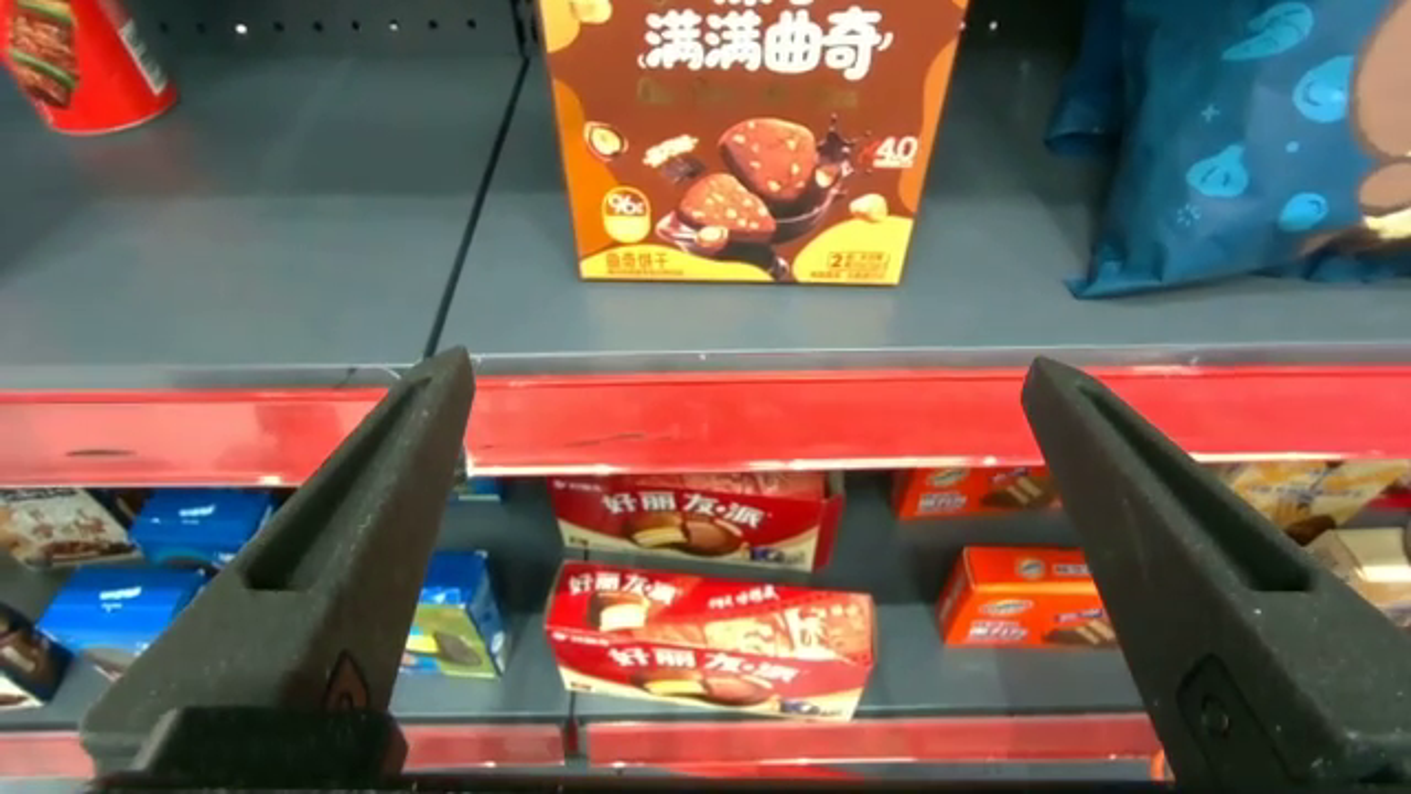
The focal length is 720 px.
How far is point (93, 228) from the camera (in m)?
0.34
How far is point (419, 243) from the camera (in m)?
0.33
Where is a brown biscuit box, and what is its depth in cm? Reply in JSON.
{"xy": [750, 133], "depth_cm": 25.3}
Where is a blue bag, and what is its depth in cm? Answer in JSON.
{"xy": [1246, 133], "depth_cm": 25.5}
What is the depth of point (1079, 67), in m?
0.38
